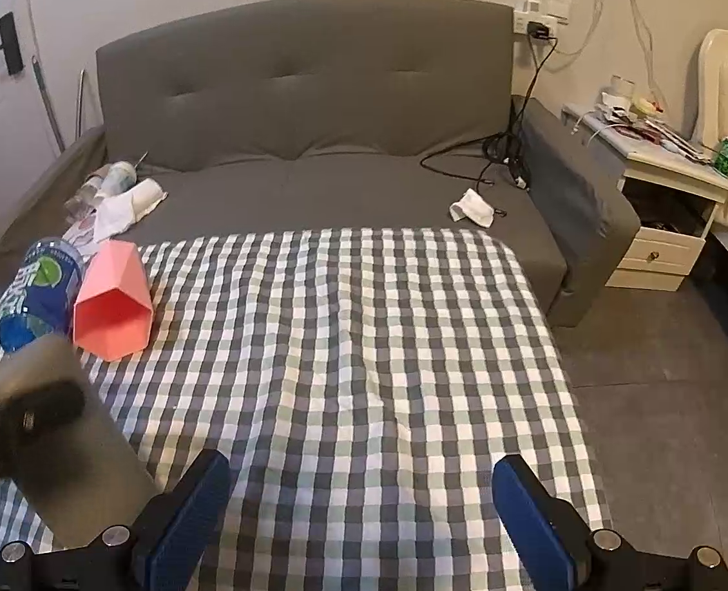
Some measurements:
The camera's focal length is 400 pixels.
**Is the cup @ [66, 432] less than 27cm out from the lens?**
Yes.

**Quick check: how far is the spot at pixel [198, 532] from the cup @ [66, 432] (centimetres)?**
About 10.4cm.

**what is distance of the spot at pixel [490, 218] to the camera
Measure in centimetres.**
About 74.8cm.

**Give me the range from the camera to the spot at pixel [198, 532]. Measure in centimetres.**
About 7.8cm.

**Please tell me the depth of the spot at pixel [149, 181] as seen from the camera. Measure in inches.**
About 34.5in.

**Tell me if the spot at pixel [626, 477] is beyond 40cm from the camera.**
Yes.

